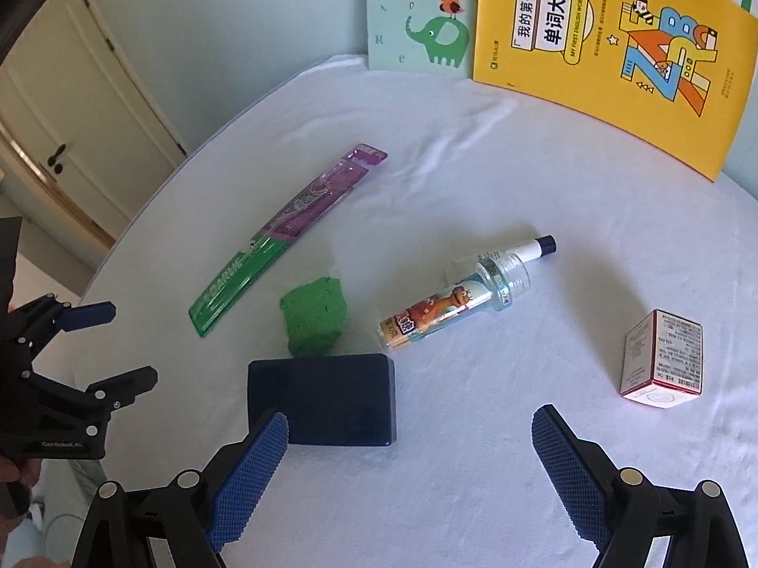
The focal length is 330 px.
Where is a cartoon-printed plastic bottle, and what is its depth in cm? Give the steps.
Location: (500, 278)
Opposite edges: (379, 325), (527, 271)
Size in pixels = sqrt((527 - 379)**2 + (325 - 271)**2) = 158 px
Real size ~ 9.2 cm
Distance from the camera = focal length * real size / size in pixels = 330 * 9.2 / 158 = 19.2 cm
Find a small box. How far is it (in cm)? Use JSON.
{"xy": [662, 366], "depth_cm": 12.9}
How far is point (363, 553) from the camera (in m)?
0.154
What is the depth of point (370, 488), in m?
0.170
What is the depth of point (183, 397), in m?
0.212
